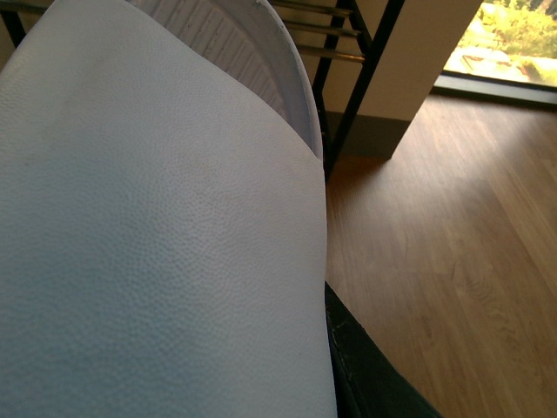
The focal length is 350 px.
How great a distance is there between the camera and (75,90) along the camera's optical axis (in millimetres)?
64

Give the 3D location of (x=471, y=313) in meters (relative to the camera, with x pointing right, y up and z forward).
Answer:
(0.358, -0.187, 0.639)

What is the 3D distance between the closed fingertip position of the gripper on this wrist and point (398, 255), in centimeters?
62.8

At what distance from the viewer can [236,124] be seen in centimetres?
6.8

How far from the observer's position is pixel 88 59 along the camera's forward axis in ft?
0.220

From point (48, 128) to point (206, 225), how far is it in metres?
0.033

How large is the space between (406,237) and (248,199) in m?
0.705

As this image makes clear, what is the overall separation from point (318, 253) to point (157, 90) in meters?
0.047

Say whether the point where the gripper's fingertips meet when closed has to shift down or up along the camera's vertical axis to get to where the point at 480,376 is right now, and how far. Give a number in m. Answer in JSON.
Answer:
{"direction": "down", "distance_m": 0.249}

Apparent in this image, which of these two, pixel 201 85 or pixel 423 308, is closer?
pixel 201 85

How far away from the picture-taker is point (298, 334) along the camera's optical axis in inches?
2.61

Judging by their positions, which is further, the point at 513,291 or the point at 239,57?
the point at 513,291

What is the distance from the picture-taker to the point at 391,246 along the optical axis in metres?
0.694

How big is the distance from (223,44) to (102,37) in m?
0.041

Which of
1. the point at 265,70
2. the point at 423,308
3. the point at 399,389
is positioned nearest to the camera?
the point at 399,389

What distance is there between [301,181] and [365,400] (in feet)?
0.144

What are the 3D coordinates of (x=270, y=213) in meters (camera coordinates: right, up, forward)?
(-0.002, 0.000, 0.067)

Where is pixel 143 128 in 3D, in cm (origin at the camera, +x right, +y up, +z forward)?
(-2.4, 1.5, 6.1)

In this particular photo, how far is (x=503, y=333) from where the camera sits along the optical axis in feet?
2.061

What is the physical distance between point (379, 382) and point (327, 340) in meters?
0.013

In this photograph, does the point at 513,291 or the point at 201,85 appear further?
the point at 513,291

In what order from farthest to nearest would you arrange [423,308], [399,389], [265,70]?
[423,308] > [265,70] > [399,389]

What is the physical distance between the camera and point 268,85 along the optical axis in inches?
4.12

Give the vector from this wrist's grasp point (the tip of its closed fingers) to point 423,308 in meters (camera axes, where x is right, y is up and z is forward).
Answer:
(0.255, -0.151, 0.526)

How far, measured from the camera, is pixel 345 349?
0.225ft

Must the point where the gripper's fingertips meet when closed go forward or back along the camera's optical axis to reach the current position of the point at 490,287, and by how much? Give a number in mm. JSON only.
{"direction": "forward", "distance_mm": 581}

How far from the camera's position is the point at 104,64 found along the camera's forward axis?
67mm
